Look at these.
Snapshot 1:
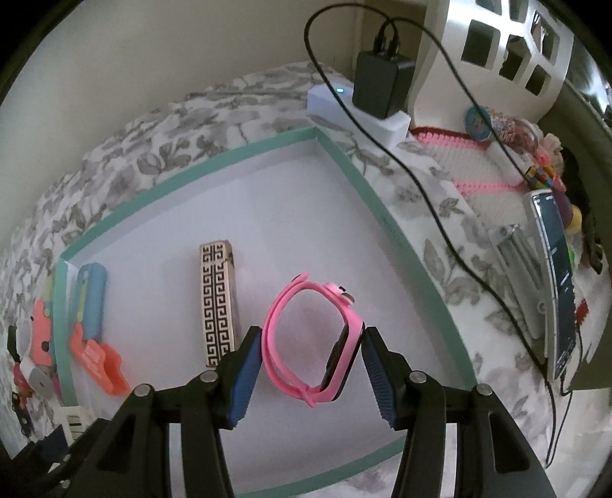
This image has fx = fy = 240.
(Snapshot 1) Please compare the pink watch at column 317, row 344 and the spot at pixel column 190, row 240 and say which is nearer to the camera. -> The pink watch at column 317, row 344
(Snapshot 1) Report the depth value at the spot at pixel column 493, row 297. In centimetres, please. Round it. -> 15 cm
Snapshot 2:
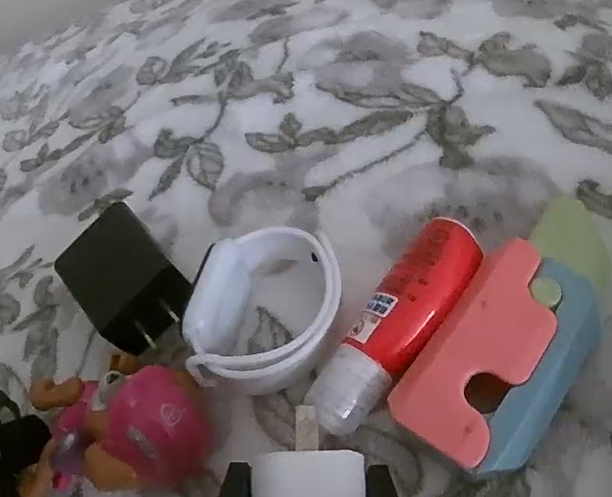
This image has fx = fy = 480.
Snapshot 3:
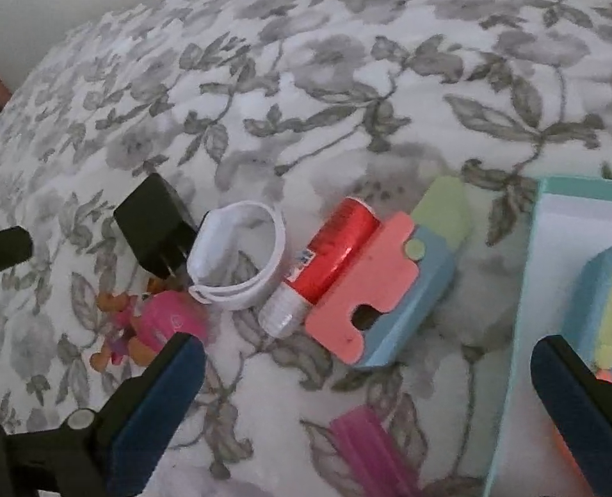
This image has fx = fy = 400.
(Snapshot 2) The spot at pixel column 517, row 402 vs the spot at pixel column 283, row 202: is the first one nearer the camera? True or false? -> True
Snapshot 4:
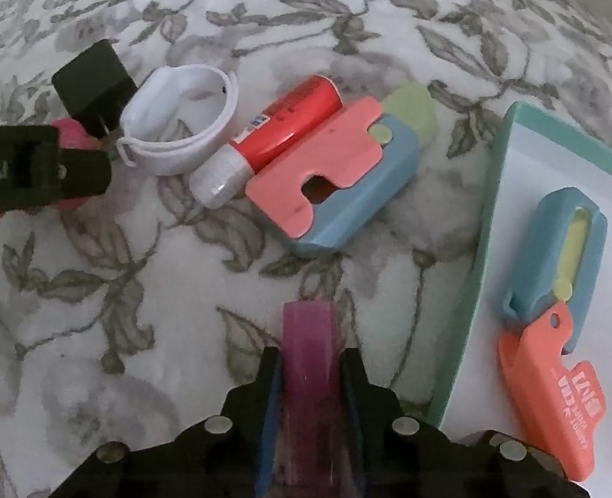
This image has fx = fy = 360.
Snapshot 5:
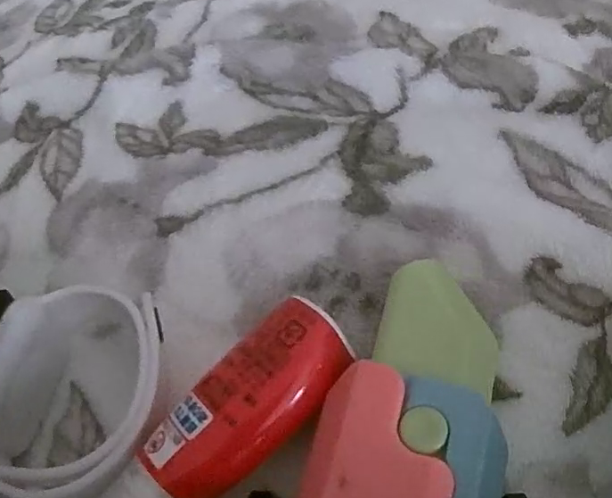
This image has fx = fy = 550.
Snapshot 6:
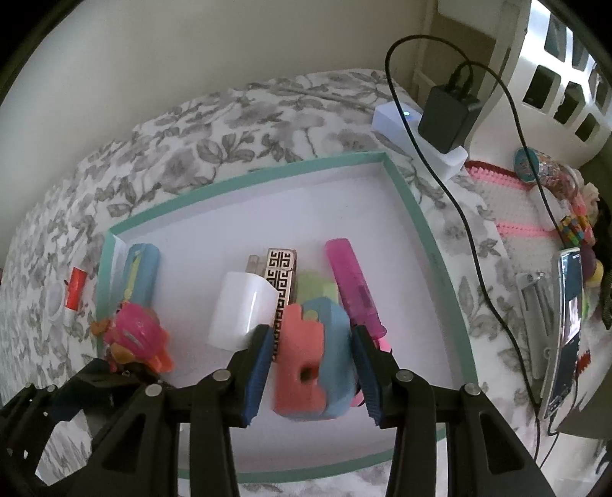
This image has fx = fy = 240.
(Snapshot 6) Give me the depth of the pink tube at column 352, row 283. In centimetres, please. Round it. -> 15 cm
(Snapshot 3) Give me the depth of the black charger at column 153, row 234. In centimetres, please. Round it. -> 21 cm
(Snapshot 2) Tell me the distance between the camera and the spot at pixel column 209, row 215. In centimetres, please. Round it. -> 21 cm
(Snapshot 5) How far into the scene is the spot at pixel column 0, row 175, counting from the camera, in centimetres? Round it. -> 20 cm
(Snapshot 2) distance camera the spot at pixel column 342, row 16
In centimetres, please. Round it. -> 29 cm
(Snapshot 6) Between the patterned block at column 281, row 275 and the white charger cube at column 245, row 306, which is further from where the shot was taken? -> The patterned block
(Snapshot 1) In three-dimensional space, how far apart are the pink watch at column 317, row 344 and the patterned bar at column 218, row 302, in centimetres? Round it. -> 6 cm
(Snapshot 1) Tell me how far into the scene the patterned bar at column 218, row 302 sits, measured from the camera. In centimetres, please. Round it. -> 13 cm
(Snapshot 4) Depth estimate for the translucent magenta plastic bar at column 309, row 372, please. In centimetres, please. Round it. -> 11 cm
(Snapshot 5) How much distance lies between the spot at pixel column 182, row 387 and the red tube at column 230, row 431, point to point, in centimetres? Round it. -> 3 cm
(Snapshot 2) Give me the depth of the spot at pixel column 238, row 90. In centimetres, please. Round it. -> 27 cm
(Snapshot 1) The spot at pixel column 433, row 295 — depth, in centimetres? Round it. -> 12 cm
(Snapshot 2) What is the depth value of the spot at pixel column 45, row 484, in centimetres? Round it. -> 14 cm
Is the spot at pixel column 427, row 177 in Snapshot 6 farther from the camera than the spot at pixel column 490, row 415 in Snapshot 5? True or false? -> True
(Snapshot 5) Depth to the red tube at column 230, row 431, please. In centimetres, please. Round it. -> 11 cm
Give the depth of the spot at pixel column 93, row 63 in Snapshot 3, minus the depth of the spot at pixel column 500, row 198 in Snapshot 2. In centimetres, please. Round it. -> 28 cm
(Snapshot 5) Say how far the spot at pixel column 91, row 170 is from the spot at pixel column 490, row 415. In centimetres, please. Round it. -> 16 cm
